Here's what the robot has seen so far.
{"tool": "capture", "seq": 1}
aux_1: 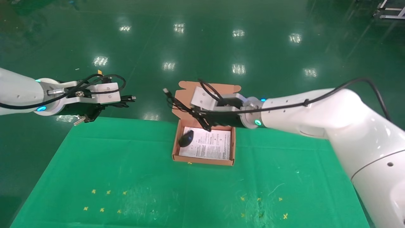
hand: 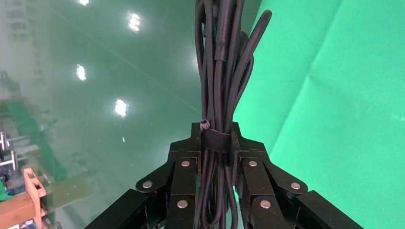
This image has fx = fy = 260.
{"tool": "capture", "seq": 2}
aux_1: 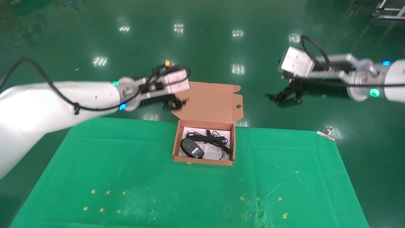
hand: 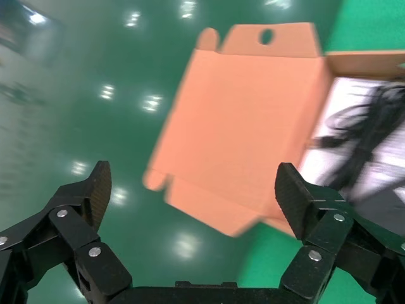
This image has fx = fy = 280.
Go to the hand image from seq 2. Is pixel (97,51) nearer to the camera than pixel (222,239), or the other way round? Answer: pixel (222,239)
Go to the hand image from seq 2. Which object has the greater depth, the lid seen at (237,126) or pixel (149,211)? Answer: pixel (149,211)
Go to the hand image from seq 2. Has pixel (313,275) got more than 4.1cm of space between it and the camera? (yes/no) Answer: yes
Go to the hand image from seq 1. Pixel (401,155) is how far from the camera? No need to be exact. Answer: 33cm
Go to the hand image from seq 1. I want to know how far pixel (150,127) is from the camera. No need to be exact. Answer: 64cm
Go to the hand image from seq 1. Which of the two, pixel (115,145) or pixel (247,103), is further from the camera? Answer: pixel (115,145)
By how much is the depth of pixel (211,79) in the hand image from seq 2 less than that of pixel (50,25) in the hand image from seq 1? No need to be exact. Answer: 38cm
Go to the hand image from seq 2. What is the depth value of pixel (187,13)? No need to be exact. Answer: 60cm
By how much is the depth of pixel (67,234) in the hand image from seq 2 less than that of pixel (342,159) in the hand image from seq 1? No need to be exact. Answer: 29cm
